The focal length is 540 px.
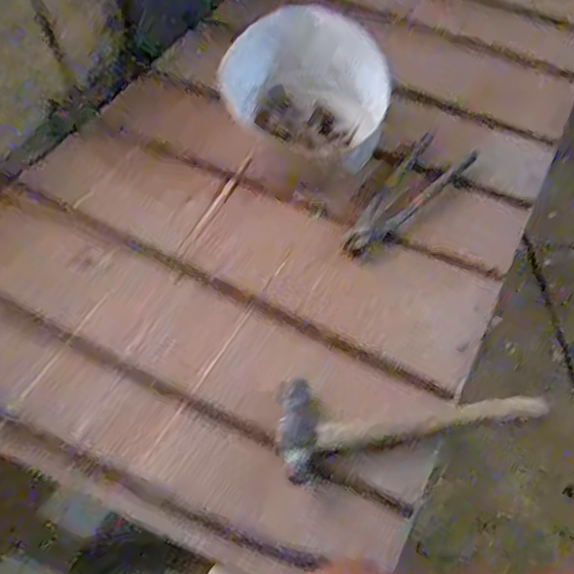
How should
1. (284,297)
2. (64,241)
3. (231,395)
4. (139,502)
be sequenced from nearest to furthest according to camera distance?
(139,502), (231,395), (284,297), (64,241)

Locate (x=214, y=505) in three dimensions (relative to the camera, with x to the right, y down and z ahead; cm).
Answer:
(-5.9, 18.4, 45.9)

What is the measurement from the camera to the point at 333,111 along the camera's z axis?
708 millimetres

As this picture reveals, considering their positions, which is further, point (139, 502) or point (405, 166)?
point (405, 166)

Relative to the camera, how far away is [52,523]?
18.44 inches

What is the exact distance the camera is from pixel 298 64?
69.3 centimetres

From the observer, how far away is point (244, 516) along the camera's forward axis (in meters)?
0.452

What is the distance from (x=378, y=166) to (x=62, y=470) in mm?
460

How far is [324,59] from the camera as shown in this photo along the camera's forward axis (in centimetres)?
68.4

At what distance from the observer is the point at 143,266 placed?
2.028ft

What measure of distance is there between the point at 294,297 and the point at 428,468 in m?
0.226

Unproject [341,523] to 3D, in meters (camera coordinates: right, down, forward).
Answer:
(0.046, 0.197, 0.440)

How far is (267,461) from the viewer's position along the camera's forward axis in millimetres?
480

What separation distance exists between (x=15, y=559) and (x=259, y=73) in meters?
0.559

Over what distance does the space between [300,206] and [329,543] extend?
37.7 centimetres

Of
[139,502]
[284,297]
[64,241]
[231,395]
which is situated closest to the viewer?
[139,502]

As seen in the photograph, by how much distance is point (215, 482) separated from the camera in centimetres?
47.1

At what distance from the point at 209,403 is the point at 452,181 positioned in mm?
386

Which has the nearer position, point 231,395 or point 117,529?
point 117,529

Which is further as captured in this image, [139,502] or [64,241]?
[64,241]

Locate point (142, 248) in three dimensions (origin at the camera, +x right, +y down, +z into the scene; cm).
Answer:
(-15.2, -4.0, 62.7)

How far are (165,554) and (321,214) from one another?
0.386 m

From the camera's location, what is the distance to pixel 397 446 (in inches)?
18.12
